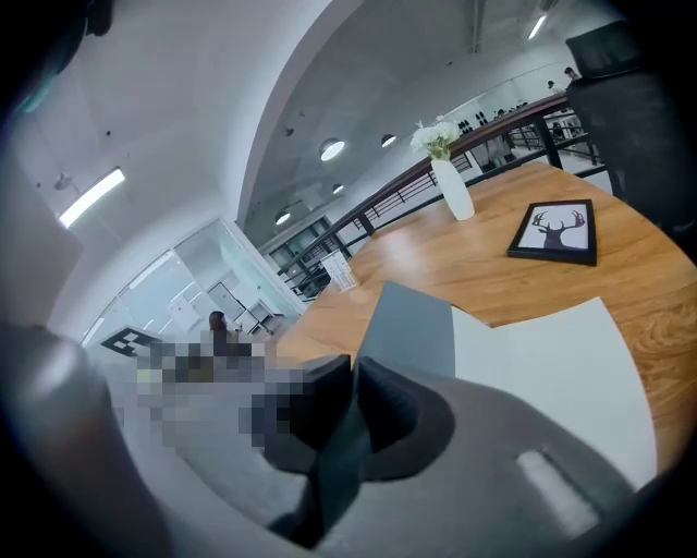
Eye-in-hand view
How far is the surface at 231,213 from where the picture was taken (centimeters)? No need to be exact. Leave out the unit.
244

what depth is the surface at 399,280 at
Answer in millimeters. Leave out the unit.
426

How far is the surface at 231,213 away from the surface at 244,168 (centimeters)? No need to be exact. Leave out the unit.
125

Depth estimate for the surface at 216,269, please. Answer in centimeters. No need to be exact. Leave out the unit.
329

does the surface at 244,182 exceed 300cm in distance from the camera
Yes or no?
no

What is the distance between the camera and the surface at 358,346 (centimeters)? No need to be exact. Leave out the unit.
32

